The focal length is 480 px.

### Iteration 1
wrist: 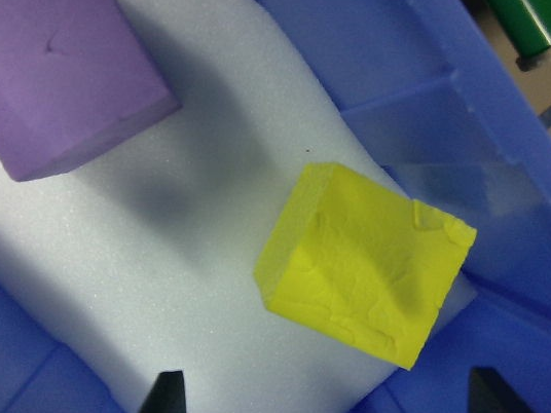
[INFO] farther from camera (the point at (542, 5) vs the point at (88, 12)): the point at (542, 5)
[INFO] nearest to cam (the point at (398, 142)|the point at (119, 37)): the point at (119, 37)
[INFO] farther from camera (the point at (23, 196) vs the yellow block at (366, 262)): the point at (23, 196)

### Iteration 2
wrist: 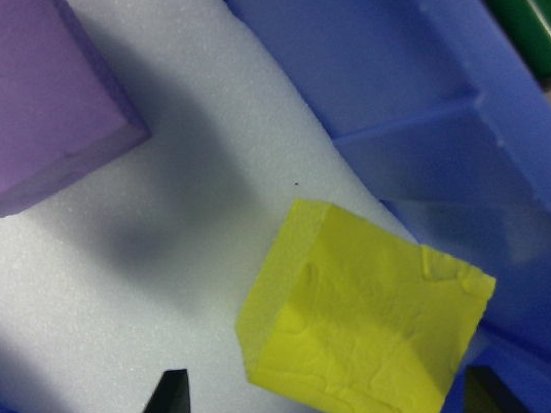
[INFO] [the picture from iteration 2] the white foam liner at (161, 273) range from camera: 0.19 meters
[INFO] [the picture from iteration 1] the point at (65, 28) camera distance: 0.15 meters
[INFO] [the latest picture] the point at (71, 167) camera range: 0.15 meters
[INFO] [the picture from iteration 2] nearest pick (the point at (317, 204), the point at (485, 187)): the point at (485, 187)
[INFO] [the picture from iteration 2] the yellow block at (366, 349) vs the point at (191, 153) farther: the point at (191, 153)
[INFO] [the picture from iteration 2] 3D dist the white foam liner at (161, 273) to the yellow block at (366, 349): 0.09 meters
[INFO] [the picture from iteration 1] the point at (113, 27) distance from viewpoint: 0.15 meters
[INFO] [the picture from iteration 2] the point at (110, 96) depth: 0.13 meters
